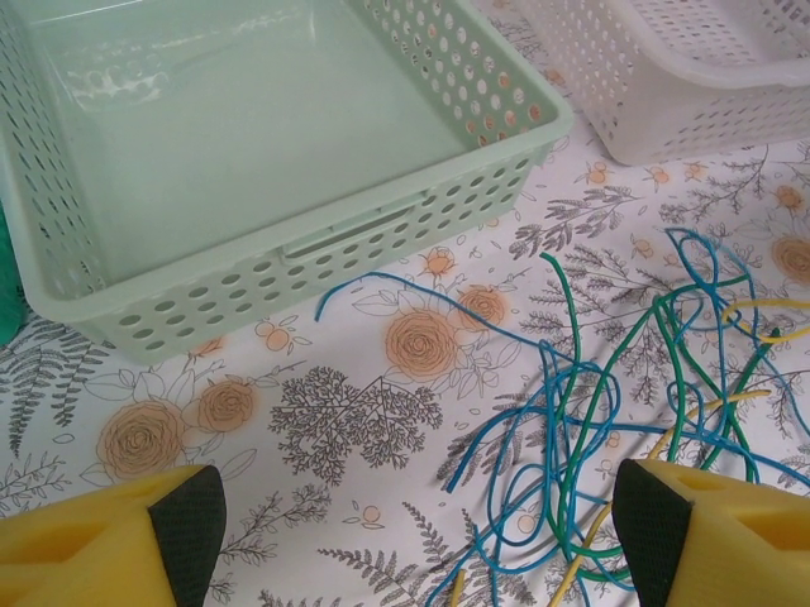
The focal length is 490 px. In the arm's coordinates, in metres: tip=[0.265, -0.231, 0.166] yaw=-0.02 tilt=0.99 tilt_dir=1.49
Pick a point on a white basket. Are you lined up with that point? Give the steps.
White basket: at (673, 79)
Where the gripper would land if it went straight down: (386, 548)
Error right in the image ≈ 0.135 m
Error up in the image ≈ 0.203 m
Image right, in the arm's axes = (cos(yaw), sin(yaw)) = (cos(-0.02), sin(-0.02)) = (1.000, -0.020)
Image up, in the arm's axes = (-sin(yaw), cos(yaw)) = (0.020, 1.000)
Move = error right * image right + error up * image up = 0.135 * (1.000, -0.020) + 0.203 * (0.020, 1.000) = (0.139, 0.200) m
Target = tip + move = (0.265, -0.231) + (0.139, 0.200) = (0.404, -0.031) m
Length of the move = sqrt(0.139^2 + 0.200^2) = 0.244 m
Lined up (within 0.02 m)? 0.244 >= 0.02, so no
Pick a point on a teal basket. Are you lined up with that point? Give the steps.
Teal basket: at (215, 158)
Where the gripper would land if it went straight down: (386, 548)
Error right in the image ≈ -0.117 m
Error up in the image ≈ 0.227 m
Image right, in the arm's axes = (cos(yaw), sin(yaw)) = (cos(-0.02), sin(-0.02)) = (1.000, -0.020)
Image up, in the arm's axes = (-sin(yaw), cos(yaw)) = (0.020, 1.000)
Move = error right * image right + error up * image up = -0.117 * (1.000, -0.020) + 0.227 * (0.020, 1.000) = (-0.112, 0.229) m
Target = tip + move = (0.265, -0.231) + (-0.112, 0.229) = (0.153, -0.002) m
Length of the move = sqrt((-0.112)^2 + 0.229^2) = 0.255 m
Lined up (within 0.02 m)? 0.255 >= 0.02, so no
